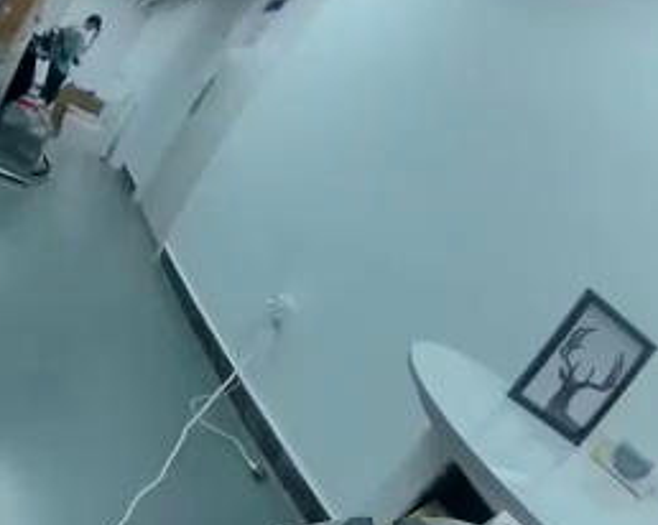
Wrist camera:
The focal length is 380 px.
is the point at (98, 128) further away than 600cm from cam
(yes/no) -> no
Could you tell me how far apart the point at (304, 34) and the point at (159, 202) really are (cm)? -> 142.7cm
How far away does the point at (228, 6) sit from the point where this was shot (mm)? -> 3390mm
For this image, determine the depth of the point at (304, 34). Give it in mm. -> 2099mm
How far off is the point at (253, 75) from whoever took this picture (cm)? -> 232.9cm
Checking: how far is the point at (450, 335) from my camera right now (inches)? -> 37.0in
